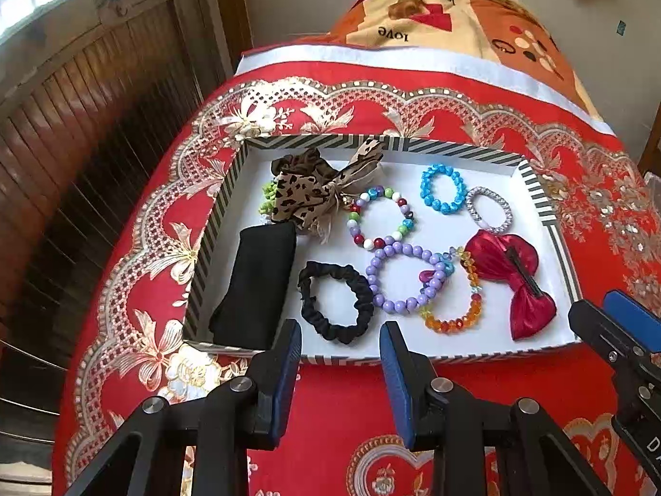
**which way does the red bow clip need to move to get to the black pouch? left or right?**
left

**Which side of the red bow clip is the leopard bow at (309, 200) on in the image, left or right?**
left

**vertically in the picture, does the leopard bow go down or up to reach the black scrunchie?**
down

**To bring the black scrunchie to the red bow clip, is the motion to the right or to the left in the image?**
right

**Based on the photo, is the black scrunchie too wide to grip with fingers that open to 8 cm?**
no

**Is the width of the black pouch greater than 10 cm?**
no

